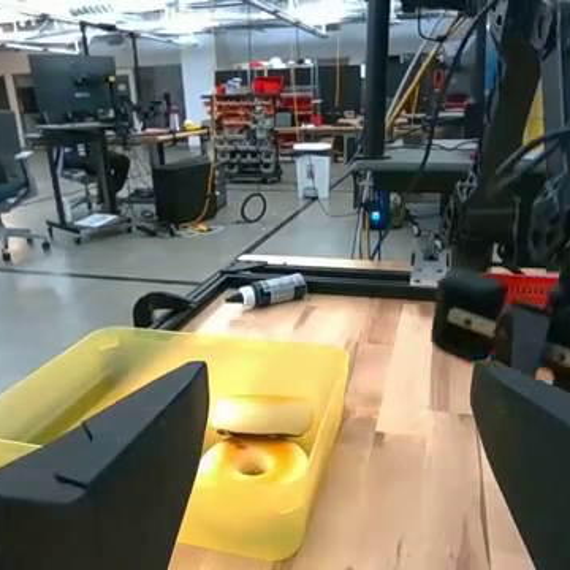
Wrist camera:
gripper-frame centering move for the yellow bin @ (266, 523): Left: 1.2 in, down: 7.2 in.
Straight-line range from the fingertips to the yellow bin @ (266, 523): 9.3 in.
